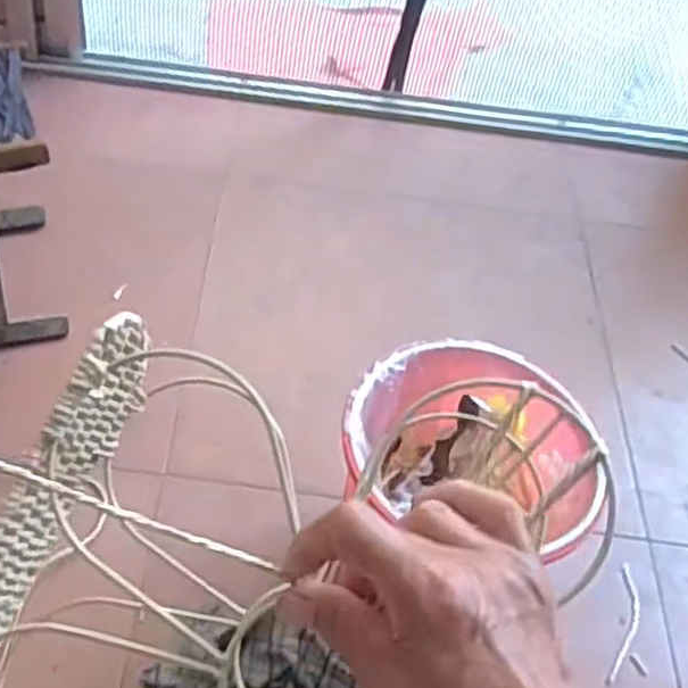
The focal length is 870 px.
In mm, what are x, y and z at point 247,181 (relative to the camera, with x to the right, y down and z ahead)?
(-160, -269, 1422)

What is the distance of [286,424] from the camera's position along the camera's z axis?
3.712ft

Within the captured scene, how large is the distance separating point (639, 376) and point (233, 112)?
0.806 metres

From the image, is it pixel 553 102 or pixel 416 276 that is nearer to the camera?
pixel 416 276

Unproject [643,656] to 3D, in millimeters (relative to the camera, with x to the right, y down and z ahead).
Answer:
(330, 348, 1013)

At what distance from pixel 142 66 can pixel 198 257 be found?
49.8cm

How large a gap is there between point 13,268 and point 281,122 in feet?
1.901

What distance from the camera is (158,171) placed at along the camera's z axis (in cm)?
139.6

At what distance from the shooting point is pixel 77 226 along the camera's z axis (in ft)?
4.200

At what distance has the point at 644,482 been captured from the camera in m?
1.157

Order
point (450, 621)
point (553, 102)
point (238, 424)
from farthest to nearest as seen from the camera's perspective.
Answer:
point (553, 102)
point (238, 424)
point (450, 621)

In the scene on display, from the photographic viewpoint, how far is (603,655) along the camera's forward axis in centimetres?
99.5

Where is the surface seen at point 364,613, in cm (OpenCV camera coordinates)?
(0.8, 11.7, 38.4)

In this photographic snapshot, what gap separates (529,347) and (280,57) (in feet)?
3.464

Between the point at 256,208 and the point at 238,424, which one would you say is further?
the point at 256,208

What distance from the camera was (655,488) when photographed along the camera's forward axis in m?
1.148

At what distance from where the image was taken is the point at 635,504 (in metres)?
1.130

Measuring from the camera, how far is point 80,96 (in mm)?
1442

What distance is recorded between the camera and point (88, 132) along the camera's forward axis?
139.6 cm

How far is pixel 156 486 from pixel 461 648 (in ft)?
2.443

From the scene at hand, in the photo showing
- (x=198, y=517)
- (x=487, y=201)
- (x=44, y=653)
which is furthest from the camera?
(x=487, y=201)

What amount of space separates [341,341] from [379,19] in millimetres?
948

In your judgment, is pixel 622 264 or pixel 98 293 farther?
pixel 622 264
